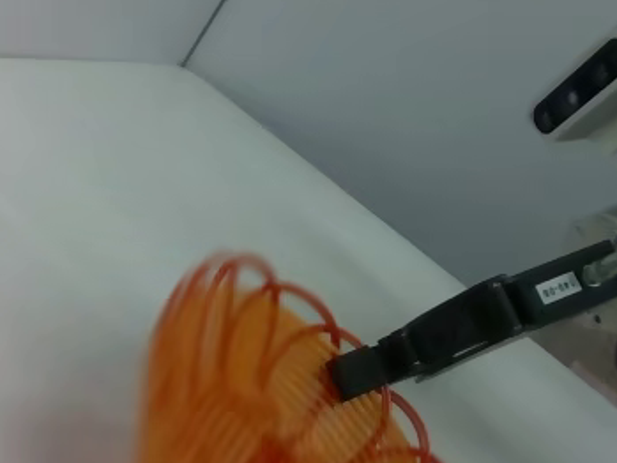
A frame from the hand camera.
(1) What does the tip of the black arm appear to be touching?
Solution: It appears to be touching the orange object with the red, cord-like loops.
(2) distance camera the spot at 412,228
(Unit: cm) No need to be exact. Leave out the unit.
Solution: 86
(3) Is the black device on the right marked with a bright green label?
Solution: No, the label on the black device is white.
(4) Depth-wise, the spot at 405,122 or the spot at 34,370: which comes first?
Solution: spot at 34,370
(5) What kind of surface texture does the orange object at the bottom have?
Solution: The orange object has fine ridges across its surface.
